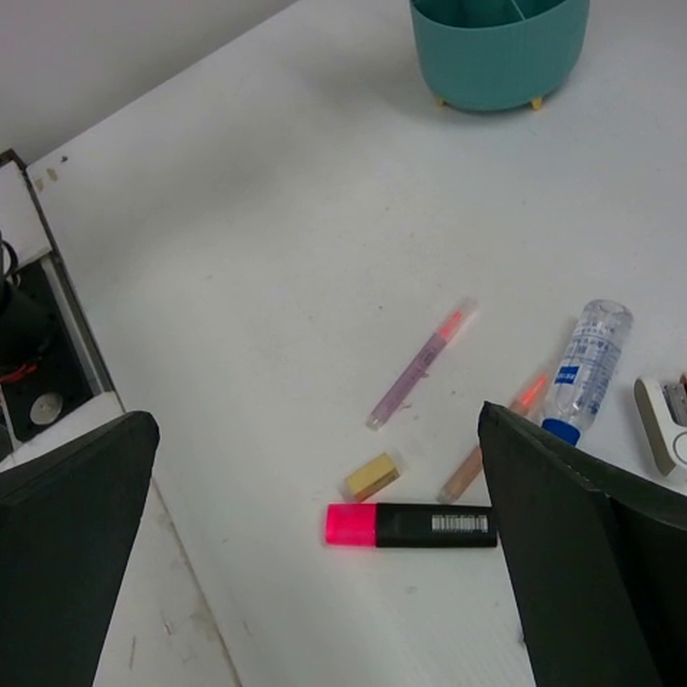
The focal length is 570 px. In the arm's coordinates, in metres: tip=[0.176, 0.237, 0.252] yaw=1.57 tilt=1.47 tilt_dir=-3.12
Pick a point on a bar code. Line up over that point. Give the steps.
Bar code: at (442, 523)
Where the gripper would land: (423, 591)
Gap right in the picture ≈ 0.017 m
Gap up in the picture ≈ 0.035 m
Picture right, in the arm's axes = (cos(yaw), sin(yaw)) = (cos(1.57), sin(1.57)) = (0.001, 1.000)
Picture up, in the arm's axes = (-sin(yaw), cos(yaw)) = (-1.000, 0.001)
Move = gap right × picture right + gap up × picture up = 0.017 × (0.001, 1.000) + 0.035 × (-1.000, 0.001) = (-0.035, 0.017) m
New position = tip + move = (0.176, 0.237) + (-0.035, 0.017) = (0.141, 0.254) m
Distance to move = √((-0.035)² + 0.017²) = 0.039 m
Lined up already (within 0.02 m)? 0.039 ≥ 0.02, so no
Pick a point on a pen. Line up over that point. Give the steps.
Pen: at (414, 372)
Where the gripper would land: (423, 591)
Gap right in the picture ≈ 0.008 m
Gap up in the picture ≈ 0.145 m
Picture right, in the arm's axes = (cos(yaw), sin(yaw)) = (cos(1.57), sin(1.57)) = (0.001, 1.000)
Picture up, in the arm's axes = (-sin(yaw), cos(yaw)) = (-1.000, 0.001)
Move = gap right × picture right + gap up × picture up = 0.008 × (0.001, 1.000) + 0.145 × (-1.000, 0.001) = (-0.145, 0.008) m
New position = tip + move = (0.176, 0.237) + (-0.145, 0.008) = (0.031, 0.245) m
Distance to move = √((-0.145)² + 0.008²) = 0.145 m
Lined up already (within 0.02 m)? 0.145 ≥ 0.02, so no
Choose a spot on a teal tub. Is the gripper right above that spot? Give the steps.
Teal tub: at (491, 53)
Where the gripper would land: (423, 591)
Gap right in the picture ≈ 0.102 m
Gap up in the picture ≈ 0.378 m
Picture right, in the arm's axes = (cos(yaw), sin(yaw)) = (cos(1.57), sin(1.57)) = (0.001, 1.000)
Picture up, in the arm's axes = (-sin(yaw), cos(yaw)) = (-1.000, 0.001)
Move = gap right × picture right + gap up × picture up = 0.102 × (0.001, 1.000) + 0.378 × (-1.000, 0.001) = (-0.378, 0.102) m
New position = tip + move = (0.176, 0.237) + (-0.378, 0.102) = (-0.202, 0.339) m
Distance to move = √((-0.378)² + 0.102²) = 0.392 m
Lined up (within 0.02 m)? 0.392 ≥ 0.02, so no
